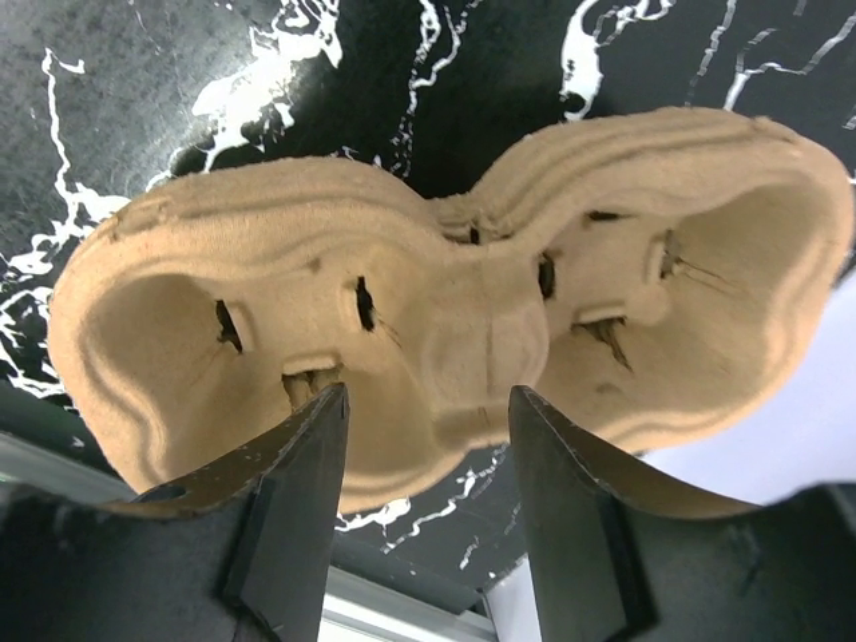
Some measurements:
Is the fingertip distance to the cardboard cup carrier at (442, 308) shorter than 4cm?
yep

